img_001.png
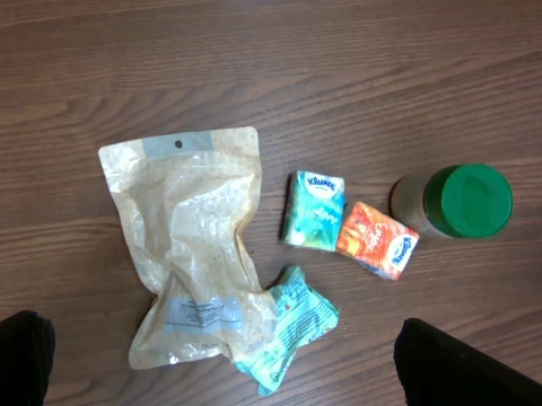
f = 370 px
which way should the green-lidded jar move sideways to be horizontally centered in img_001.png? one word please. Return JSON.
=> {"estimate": "left"}
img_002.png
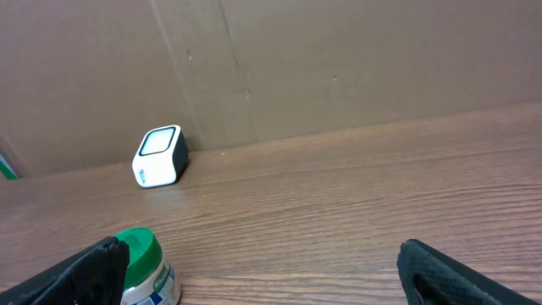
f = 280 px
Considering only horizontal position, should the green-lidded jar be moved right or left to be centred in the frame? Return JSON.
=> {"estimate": "right"}
